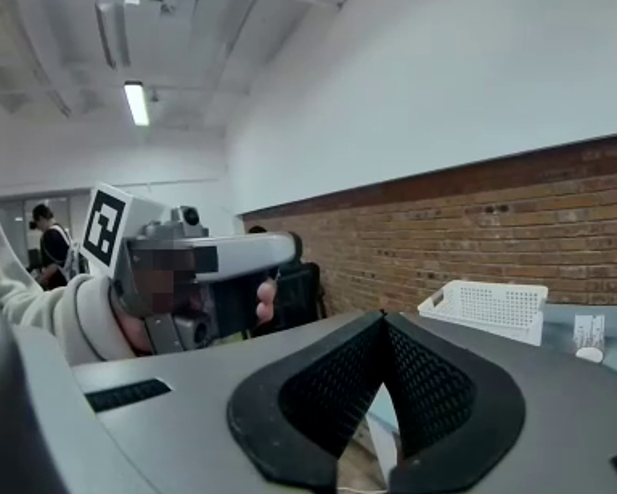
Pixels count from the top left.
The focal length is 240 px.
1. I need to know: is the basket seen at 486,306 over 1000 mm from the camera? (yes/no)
No
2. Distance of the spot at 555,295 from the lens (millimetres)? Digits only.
697
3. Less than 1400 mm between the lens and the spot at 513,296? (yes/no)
Yes
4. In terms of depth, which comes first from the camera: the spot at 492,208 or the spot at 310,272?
spot at 492,208
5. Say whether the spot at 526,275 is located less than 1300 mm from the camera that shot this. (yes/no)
Yes
